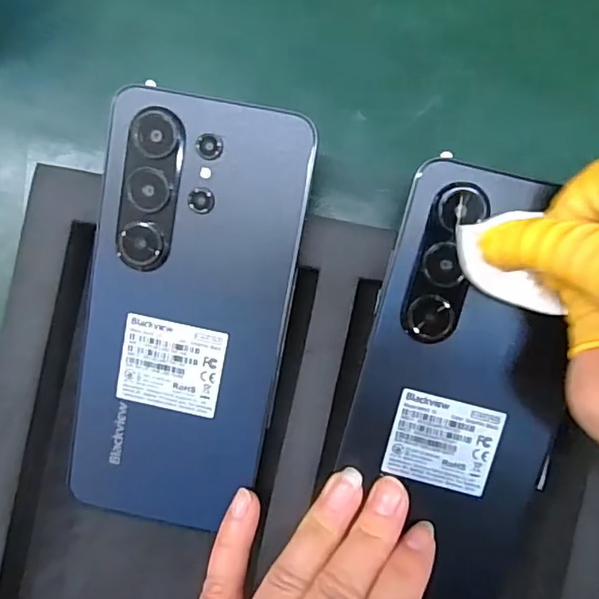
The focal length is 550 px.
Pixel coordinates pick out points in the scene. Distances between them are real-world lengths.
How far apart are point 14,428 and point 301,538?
121 millimetres

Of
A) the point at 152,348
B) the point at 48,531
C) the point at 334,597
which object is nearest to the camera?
the point at 334,597

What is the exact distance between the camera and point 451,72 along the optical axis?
0.784ft

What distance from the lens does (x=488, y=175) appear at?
0.650 ft

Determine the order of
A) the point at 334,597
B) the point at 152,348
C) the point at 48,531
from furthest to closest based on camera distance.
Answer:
1. the point at 48,531
2. the point at 152,348
3. the point at 334,597

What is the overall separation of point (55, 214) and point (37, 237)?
0.012 m

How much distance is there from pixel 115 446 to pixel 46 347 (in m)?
0.048

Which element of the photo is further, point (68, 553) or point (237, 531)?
point (68, 553)

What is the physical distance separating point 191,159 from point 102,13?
0.362 feet

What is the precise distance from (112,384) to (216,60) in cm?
15.3

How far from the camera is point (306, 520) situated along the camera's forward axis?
0.210 m

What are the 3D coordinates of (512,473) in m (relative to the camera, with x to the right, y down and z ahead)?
(0.088, 0.072, 0.227)

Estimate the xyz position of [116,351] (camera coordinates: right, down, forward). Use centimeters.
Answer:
(-7.2, 2.1, 21.5)

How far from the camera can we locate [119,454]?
224 millimetres

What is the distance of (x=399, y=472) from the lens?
21.5 centimetres

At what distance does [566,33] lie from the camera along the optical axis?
0.237 m

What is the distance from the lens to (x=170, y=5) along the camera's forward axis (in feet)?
0.829

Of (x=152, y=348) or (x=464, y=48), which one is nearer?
(x=152, y=348)

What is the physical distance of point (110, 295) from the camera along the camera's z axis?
8.31 inches

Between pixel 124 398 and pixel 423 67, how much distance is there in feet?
0.623

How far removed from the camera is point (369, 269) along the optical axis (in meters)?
0.212

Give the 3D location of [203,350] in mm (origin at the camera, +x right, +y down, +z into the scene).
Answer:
(-37, 20, 213)

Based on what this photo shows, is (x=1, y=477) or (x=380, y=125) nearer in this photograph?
(x=1, y=477)
